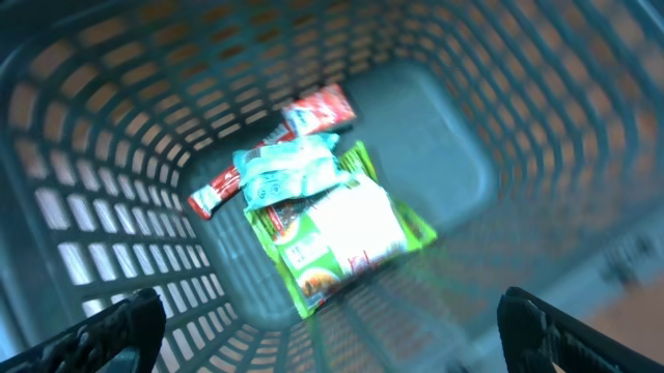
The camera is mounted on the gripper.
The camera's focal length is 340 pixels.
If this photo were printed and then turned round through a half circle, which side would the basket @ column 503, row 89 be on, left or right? Left
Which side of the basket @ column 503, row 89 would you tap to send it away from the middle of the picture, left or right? Left
